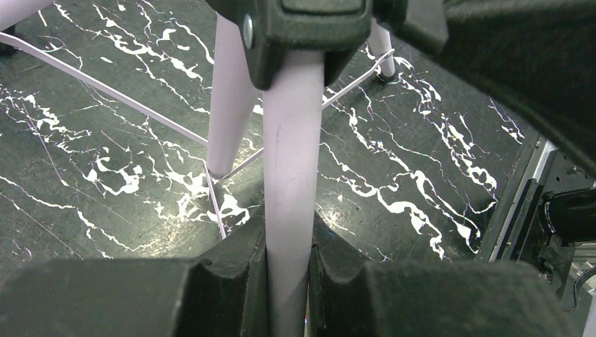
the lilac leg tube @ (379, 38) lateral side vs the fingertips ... Right
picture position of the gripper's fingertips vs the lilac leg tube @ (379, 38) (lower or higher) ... Lower
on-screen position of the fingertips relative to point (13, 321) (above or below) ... Above
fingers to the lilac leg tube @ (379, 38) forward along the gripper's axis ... 26.6 cm
